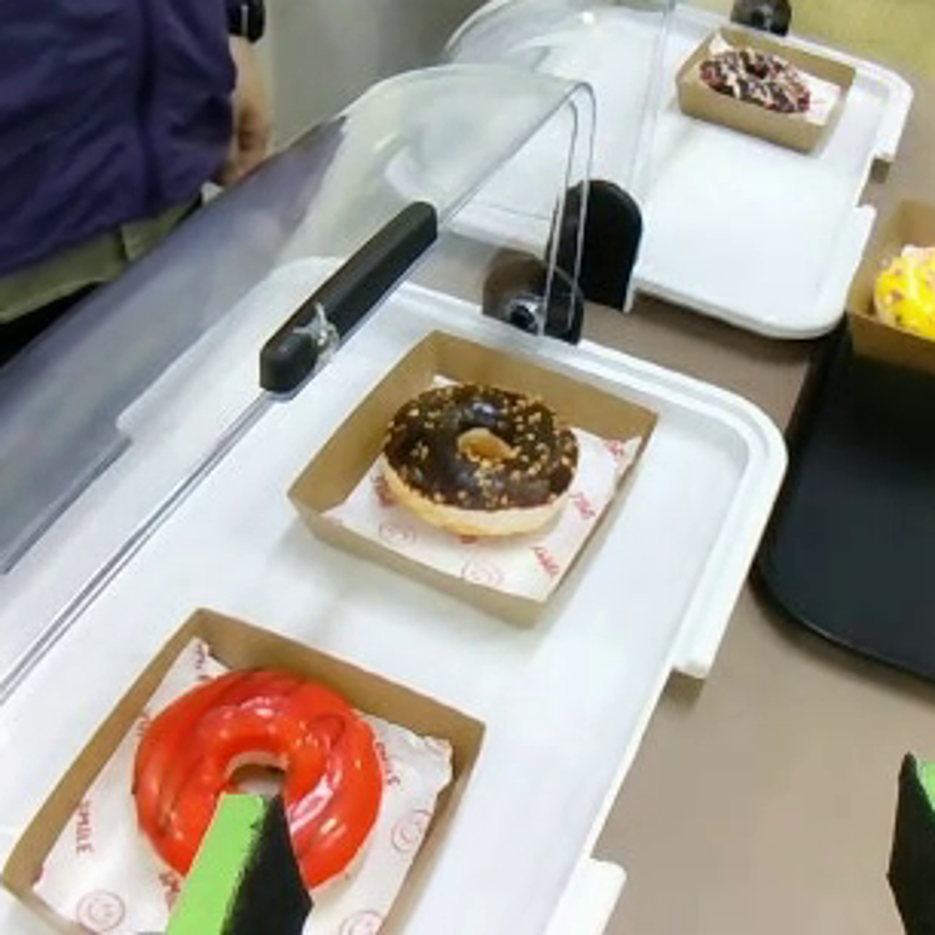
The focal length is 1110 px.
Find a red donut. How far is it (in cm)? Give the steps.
Position in the image: (249, 719)
Edge pixels: (135, 760), (381, 789)
Size in pixels = √((381 − 135)² + (789 − 760)²) = 248 px
True size ≈ 9.3 cm
Depth = focal length × true size / size in pixels = 1110 × 9.3 / 248 = 41.6 cm
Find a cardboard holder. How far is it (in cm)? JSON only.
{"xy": [337, 469], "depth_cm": 52.2}
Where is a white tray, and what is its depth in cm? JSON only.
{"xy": [560, 695], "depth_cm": 46.6}
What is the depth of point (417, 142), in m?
0.456
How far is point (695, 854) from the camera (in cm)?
42.2
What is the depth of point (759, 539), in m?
0.523
